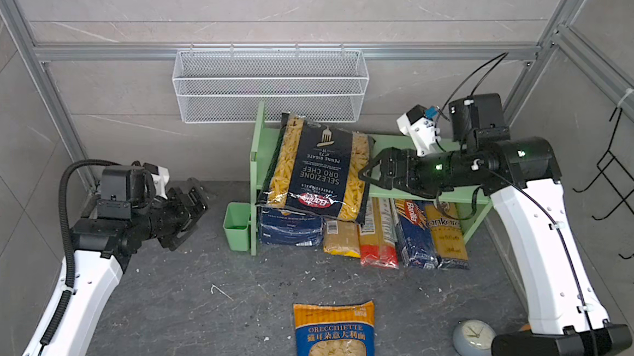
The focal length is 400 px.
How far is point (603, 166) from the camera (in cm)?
79.2
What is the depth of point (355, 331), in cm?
86.7
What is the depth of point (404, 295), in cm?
98.6
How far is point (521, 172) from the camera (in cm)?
48.2
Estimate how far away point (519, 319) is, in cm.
94.2
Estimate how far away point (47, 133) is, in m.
1.036
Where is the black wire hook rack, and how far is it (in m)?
(609, 166), 0.780 m
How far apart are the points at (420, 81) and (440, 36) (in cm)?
11.0
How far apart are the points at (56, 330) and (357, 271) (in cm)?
75.9
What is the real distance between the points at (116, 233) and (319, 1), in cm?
66.8
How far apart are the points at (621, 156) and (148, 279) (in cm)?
104.6
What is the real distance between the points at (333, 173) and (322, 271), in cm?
33.2
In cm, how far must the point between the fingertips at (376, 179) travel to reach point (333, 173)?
9.0
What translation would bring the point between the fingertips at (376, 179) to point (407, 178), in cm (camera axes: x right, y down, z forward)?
1.8, 0.8, -11.0
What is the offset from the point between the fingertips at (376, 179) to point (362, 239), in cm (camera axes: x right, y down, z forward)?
1.9, 12.3, 17.8
